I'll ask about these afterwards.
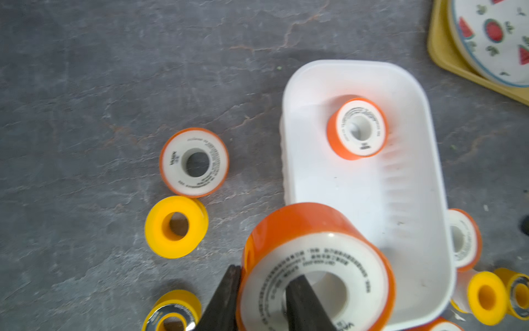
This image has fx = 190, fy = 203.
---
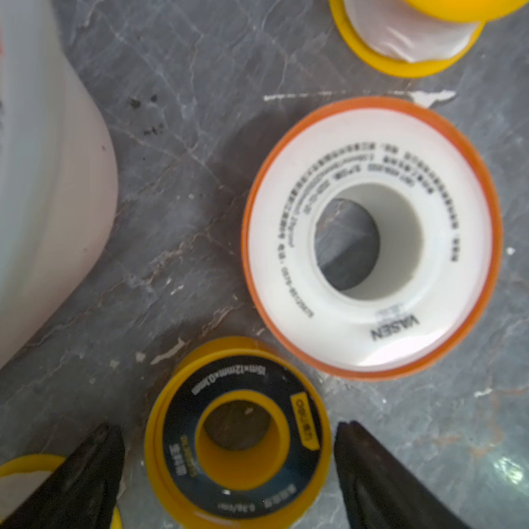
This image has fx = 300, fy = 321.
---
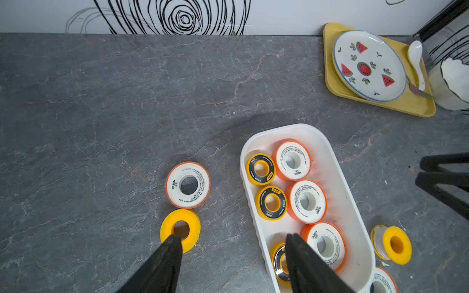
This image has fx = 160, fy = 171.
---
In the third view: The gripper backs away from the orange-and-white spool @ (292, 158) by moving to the left.
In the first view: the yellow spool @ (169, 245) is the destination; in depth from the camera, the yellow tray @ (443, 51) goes closer
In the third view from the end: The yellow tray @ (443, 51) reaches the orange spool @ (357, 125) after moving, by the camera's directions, 15.9 cm left, 11.9 cm down and 5.1 cm back.
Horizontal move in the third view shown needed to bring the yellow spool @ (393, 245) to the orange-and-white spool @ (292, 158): left.
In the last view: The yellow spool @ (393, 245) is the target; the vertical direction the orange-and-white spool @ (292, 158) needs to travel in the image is down.
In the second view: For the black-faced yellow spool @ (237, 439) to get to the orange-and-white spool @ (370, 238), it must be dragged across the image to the right.
